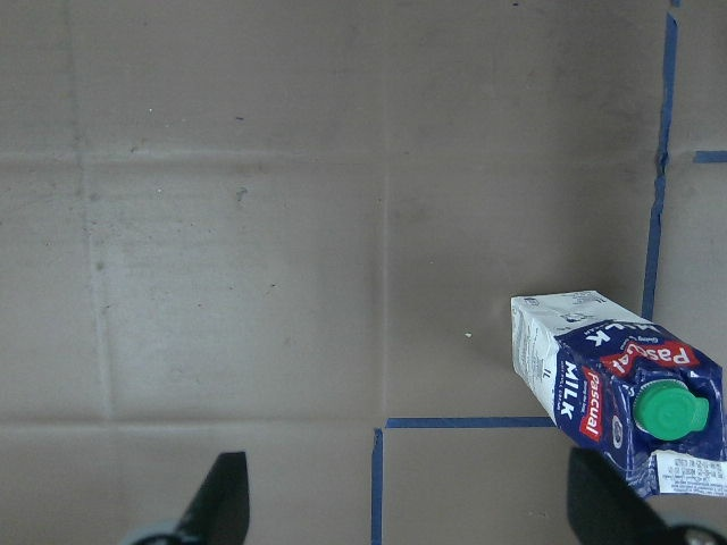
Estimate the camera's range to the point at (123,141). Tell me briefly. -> Close to 43.8 cm.
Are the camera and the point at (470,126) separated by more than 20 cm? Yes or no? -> yes
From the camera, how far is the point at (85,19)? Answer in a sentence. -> I'd estimate 42.0 cm.
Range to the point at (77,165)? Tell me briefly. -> Estimated at 44.1 cm.
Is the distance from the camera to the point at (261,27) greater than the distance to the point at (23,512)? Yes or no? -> no
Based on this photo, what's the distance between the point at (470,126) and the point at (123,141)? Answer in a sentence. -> They're about 28.9 cm apart.
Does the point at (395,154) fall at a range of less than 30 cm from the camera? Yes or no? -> no
